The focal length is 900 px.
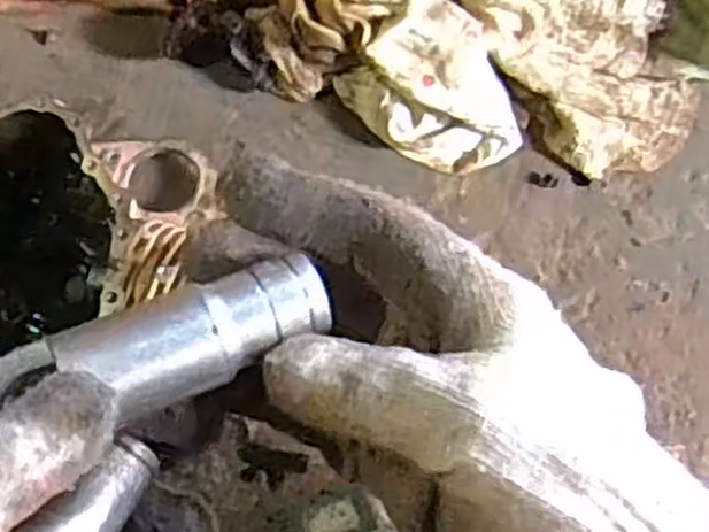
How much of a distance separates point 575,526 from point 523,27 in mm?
661

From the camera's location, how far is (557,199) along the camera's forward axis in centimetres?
80.9

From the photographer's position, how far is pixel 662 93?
827 millimetres

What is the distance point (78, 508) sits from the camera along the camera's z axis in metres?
0.27

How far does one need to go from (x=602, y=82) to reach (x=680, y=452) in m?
0.33

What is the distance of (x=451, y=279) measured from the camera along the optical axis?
0.854 feet

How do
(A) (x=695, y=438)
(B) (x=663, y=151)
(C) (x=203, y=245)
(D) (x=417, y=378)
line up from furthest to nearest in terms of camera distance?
(B) (x=663, y=151) > (A) (x=695, y=438) > (C) (x=203, y=245) > (D) (x=417, y=378)

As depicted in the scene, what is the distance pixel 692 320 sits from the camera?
0.76 metres

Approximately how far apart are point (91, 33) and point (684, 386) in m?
0.62

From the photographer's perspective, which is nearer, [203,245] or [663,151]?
[203,245]

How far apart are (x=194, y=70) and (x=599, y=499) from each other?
0.70 metres

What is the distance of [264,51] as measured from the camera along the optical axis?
2.726 feet

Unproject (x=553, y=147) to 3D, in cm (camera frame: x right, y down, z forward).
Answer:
(17.4, -10.4, 81.4)

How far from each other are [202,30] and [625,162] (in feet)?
1.28

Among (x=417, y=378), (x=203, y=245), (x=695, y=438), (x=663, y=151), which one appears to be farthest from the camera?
(x=663, y=151)

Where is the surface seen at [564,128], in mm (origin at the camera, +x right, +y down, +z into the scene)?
(182, -120, 805)

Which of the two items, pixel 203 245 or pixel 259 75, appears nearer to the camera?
pixel 203 245

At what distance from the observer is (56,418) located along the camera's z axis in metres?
0.22

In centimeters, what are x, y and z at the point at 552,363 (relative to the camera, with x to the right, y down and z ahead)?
(5.3, 2.6, 24.6)

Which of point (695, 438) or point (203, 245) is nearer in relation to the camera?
point (203, 245)

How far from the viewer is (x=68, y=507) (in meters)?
0.27

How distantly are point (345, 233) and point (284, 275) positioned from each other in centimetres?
2.6

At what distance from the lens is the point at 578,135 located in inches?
31.60
